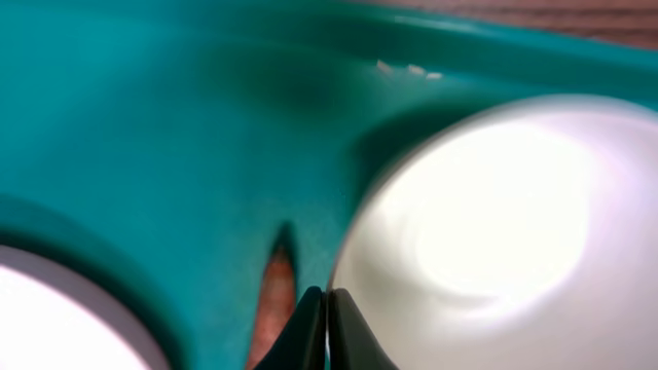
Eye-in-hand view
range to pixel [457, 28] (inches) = 4.5
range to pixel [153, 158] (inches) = 5.4
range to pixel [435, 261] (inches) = 5.3
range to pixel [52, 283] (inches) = 5.5
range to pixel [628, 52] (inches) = 4.4
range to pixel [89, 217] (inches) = 5.8
